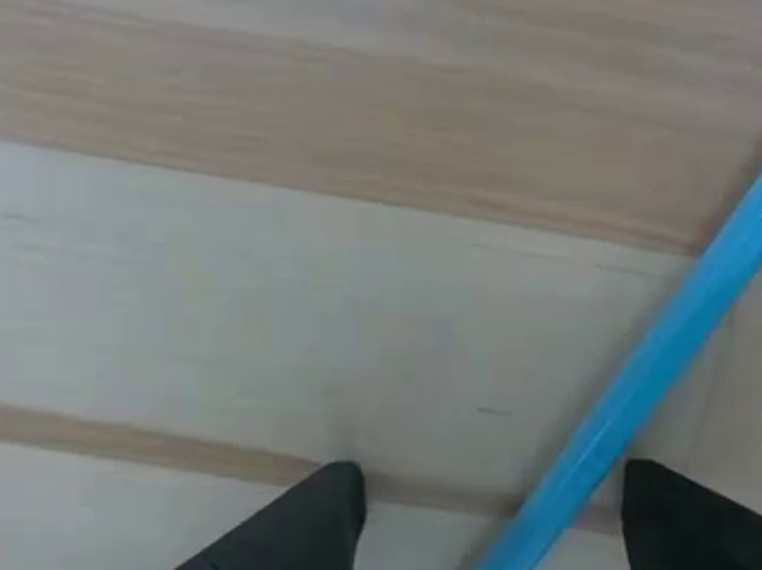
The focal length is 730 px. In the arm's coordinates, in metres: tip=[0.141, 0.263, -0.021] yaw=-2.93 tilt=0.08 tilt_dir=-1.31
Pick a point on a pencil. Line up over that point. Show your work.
Pencil: at (680, 339)
Spot straight below the gripper: (485, 486)
Offset right in the picture ≈ 0.024 m
Offset up in the picture ≈ 0.026 m
Picture right, in the arm's axes = (cos(yaw), sin(yaw)) = (cos(-2.93), sin(-2.93)) = (-0.978, -0.210)
Picture up, in the arm's axes = (-sin(yaw), cos(yaw)) = (0.210, -0.978)
Move = offset right · picture right + offset up · picture up = 0.024 · (-0.978, -0.210) + 0.026 · (0.210, -0.978) = (-0.018, -0.030) m
Goal = tip + move = (0.141, 0.263) + (-0.018, -0.030) = (0.123, 0.233) m
Distance to move = √((-0.018)² + (-0.030)²) = 0.035 m
Lined up already (within 0.02 m)? 0.035 ≥ 0.02, so no
